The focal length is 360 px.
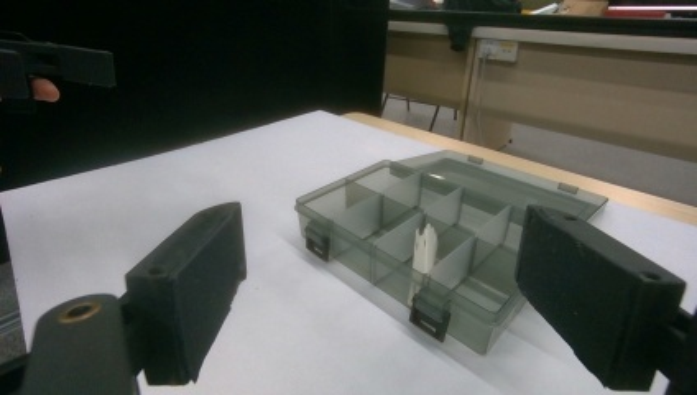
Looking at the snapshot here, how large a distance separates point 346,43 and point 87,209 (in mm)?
1030

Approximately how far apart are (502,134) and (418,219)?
1.966 metres

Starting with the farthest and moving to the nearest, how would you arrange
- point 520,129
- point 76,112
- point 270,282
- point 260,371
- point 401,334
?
point 520,129 → point 76,112 → point 270,282 → point 401,334 → point 260,371

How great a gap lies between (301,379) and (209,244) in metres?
0.183

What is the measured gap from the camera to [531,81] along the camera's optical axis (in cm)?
146.7

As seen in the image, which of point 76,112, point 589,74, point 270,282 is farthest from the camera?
point 589,74

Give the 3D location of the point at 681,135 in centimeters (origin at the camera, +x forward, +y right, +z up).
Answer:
(118.5, 111.3, 20.5)

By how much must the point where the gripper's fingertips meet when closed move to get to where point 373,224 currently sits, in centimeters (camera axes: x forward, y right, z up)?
(22.6, 1.6, -1.9)

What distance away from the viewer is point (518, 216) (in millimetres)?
313

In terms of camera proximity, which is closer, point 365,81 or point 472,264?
point 472,264

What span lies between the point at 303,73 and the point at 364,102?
40.7 cm

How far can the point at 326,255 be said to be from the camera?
305 millimetres

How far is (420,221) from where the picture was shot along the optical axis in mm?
301

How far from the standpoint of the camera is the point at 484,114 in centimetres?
168.3

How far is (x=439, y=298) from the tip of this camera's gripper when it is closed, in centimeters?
13.6

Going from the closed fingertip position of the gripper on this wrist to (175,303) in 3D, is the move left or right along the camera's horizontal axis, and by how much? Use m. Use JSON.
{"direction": "left", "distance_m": 0.035}

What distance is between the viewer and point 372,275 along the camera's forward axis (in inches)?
10.99

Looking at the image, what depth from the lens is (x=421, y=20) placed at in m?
1.241

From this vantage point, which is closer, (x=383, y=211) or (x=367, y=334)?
(x=367, y=334)

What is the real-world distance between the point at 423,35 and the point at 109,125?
1.459 m

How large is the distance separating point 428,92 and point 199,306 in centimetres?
190.5

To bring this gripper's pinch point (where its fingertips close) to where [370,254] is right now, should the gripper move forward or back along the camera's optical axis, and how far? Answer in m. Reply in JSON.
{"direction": "forward", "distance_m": 0.155}

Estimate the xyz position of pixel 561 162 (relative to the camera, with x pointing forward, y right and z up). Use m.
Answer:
(1.942, 1.166, 0.193)

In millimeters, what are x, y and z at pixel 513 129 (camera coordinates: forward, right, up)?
(2363, 1100, 452)

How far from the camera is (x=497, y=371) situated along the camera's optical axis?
0.722 ft

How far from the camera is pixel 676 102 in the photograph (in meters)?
1.161
